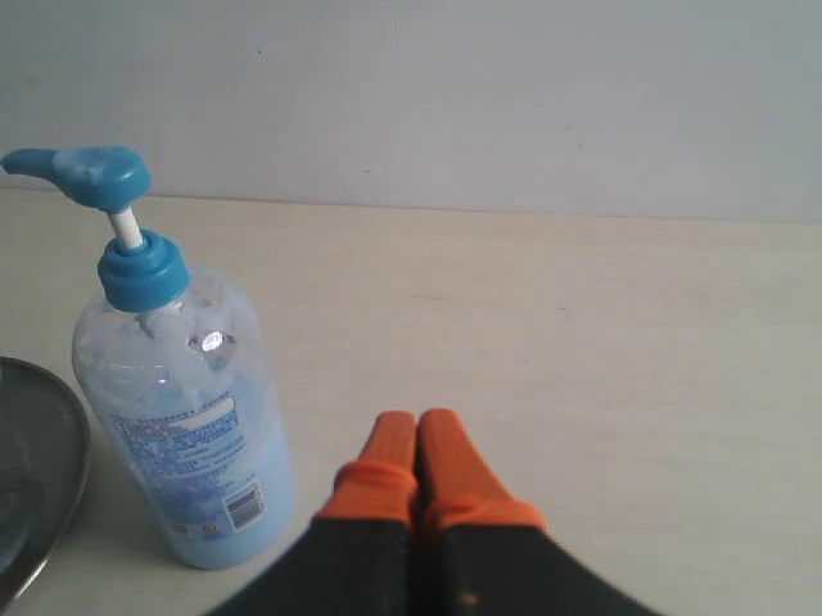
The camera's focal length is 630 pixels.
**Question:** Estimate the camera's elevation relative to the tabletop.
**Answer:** It's 38.5 cm up.

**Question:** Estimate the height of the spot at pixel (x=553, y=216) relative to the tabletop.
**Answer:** It's 0.0 cm up.

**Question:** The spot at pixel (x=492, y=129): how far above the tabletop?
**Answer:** Its height is 9.4 cm.

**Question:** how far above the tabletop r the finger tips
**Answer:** The drop is 28.0 cm.

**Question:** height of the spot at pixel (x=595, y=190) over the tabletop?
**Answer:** Its height is 3.0 cm.

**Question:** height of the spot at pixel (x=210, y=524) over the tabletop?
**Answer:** It's 5.4 cm up.

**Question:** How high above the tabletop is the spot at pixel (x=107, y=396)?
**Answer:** Its height is 15.7 cm.

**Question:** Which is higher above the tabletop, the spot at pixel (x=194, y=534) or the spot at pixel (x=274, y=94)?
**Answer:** It's the spot at pixel (x=274, y=94).

